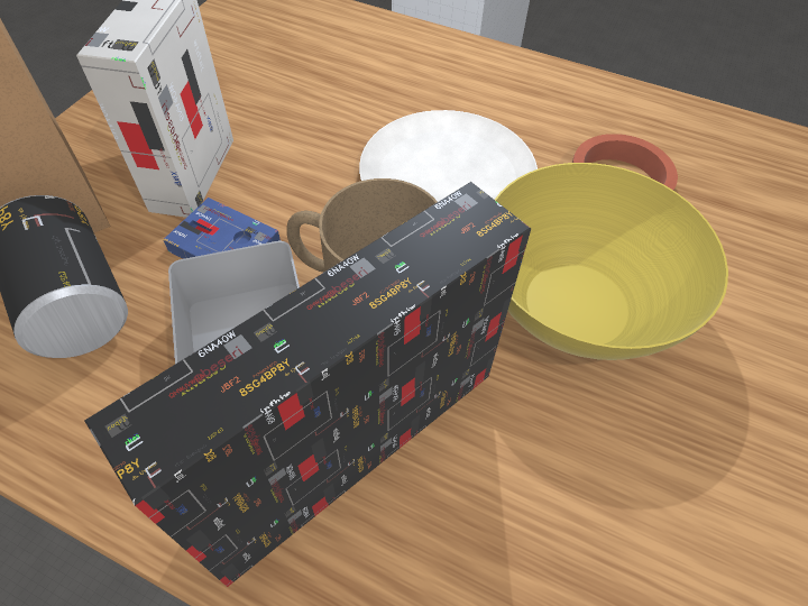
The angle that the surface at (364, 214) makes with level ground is 90°.
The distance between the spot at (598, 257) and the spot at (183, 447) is 38 cm.
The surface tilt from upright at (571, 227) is 38°.
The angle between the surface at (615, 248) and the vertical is 41°.
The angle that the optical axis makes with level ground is 55°.
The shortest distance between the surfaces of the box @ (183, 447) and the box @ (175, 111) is 24 cm.
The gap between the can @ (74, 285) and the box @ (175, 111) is 5 cm.
